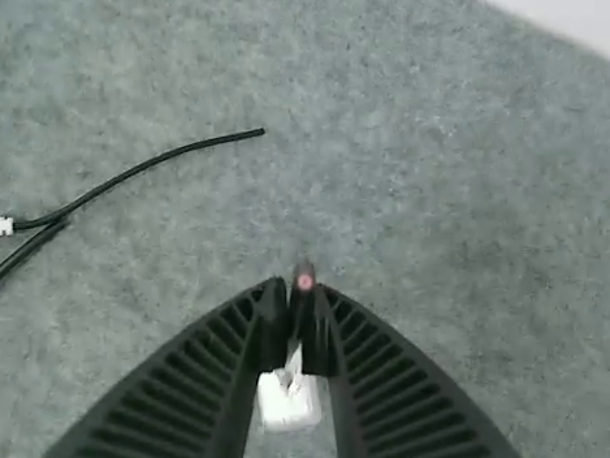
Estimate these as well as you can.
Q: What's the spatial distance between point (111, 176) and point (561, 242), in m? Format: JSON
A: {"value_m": 0.244}
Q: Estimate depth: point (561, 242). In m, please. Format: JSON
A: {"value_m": 0.324}
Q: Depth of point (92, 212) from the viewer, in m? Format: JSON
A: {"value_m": 0.293}
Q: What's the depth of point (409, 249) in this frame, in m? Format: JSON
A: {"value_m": 0.312}
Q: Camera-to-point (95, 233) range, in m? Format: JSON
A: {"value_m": 0.291}
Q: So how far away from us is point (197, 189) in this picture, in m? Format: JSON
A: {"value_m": 0.302}
